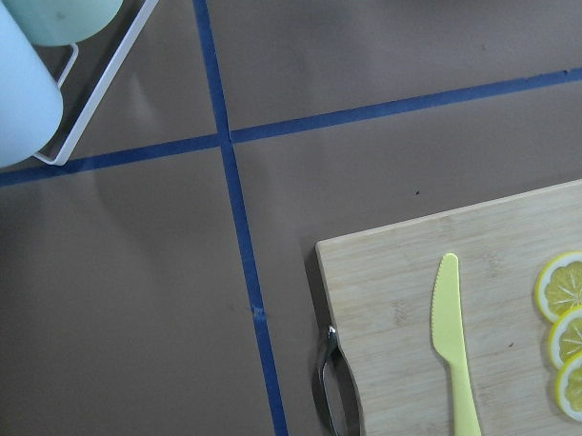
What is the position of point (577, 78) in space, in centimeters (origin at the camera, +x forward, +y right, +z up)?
(34.0, 22.1, 10.8)

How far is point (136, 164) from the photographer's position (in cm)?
33.2

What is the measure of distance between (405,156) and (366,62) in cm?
7.7

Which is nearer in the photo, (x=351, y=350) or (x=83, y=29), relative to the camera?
(x=83, y=29)

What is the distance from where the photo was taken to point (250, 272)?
337 millimetres

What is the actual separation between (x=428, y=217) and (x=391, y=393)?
0.438 ft

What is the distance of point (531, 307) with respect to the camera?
12.94 inches

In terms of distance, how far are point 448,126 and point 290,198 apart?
133 millimetres

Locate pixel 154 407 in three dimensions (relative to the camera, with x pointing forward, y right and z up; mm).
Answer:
(337, -104, -145)

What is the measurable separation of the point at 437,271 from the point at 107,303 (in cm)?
24.8

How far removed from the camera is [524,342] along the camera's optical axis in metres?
0.329

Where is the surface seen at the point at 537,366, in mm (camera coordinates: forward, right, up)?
(330, 184, -111)

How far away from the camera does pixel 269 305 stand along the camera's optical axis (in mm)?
338

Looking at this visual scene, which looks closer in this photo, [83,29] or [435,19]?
[83,29]

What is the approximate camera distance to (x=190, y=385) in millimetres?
337

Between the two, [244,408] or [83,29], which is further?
[244,408]

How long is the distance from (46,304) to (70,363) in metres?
0.048

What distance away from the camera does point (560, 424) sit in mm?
333

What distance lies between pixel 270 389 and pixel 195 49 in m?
0.264

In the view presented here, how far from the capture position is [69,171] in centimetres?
33.1

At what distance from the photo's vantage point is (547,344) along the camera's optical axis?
32.9 cm
